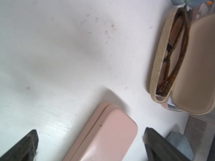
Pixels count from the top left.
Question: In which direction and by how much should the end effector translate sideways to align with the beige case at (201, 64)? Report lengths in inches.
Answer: 6.9 inches to the right.

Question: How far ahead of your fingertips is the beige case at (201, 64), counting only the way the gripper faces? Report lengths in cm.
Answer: 10.1 centimeters.

